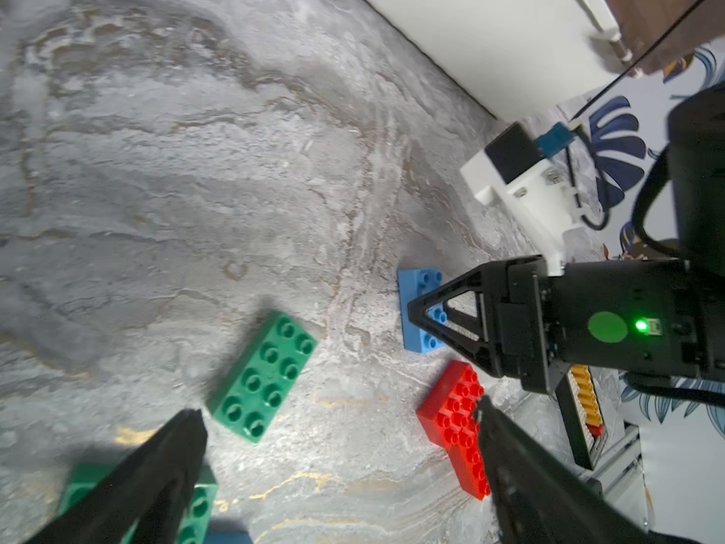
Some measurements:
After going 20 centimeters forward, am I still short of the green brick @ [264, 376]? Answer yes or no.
no
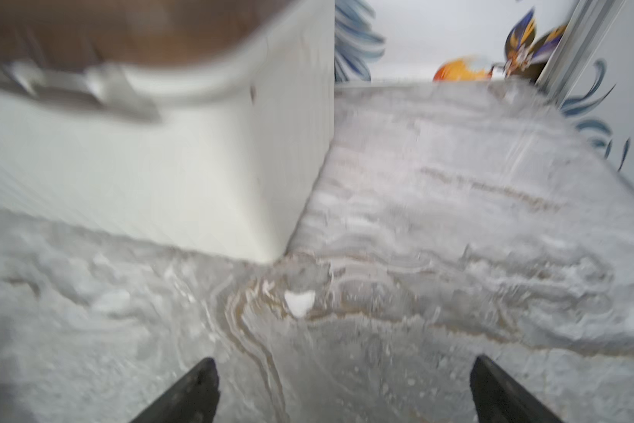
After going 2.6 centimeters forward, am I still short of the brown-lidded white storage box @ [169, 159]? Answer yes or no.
yes
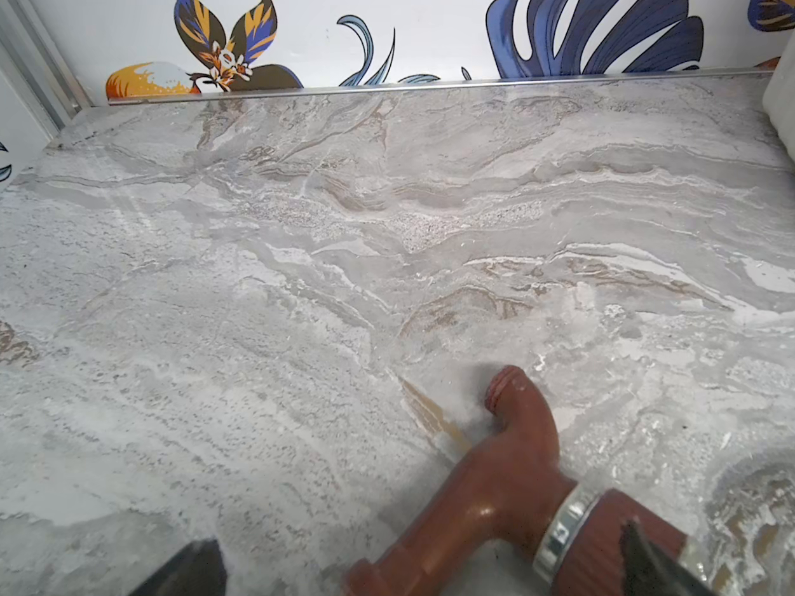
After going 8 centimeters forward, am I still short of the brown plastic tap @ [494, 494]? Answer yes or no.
no
